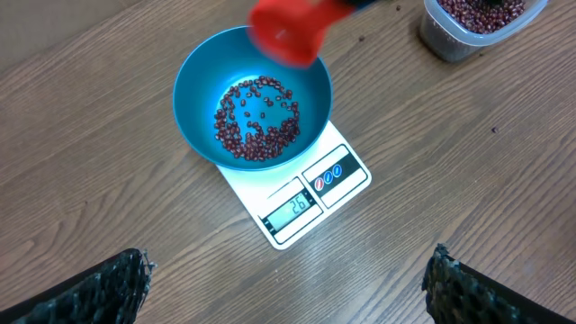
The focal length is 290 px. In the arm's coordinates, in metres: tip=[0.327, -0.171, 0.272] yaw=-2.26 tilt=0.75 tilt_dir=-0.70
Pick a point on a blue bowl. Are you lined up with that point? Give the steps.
Blue bowl: at (225, 62)
Where the gripper would land, going straight down: (285, 254)
Gap right in the picture ≈ -0.076 m
Gap up in the picture ≈ 0.221 m
Picture right, in the arm's axes = (cos(yaw), sin(yaw)) = (cos(-2.26), sin(-2.26)) = (-0.636, -0.772)
Picture up, in the arm's axes = (-sin(yaw), cos(yaw)) = (0.772, -0.636)
Move = gap right × picture right + gap up × picture up = -0.076 × (-0.636, -0.772) + 0.221 × (0.772, -0.636) = (0.219, -0.082) m
Target = tip + move = (0.327, -0.171) + (0.219, -0.082) = (0.546, -0.253) m
Length of the move = √(0.219² + (-0.082)²) = 0.234 m
Lined up (within 0.02 m)? 0.234 ≥ 0.02, so no
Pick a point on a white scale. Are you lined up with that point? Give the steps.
White scale: at (292, 193)
Where the gripper would land, going straight down: (285, 254)
Gap right in the picture ≈ 0.008 m
Gap up in the picture ≈ 0.072 m
Picture right, in the arm's axes = (cos(yaw), sin(yaw)) = (cos(-2.26), sin(-2.26)) = (-0.636, -0.772)
Picture up, in the arm's axes = (-sin(yaw), cos(yaw)) = (0.772, -0.636)
Move = gap right × picture right + gap up × picture up = 0.008 × (-0.636, -0.772) + 0.072 × (0.772, -0.636) = (0.050, -0.052) m
Target = tip + move = (0.327, -0.171) + (0.050, -0.052) = (0.377, -0.223) m
Length of the move = √(0.050² + (-0.052)²) = 0.072 m
Lined up (within 0.02 m)? 0.072 ≥ 0.02, so no
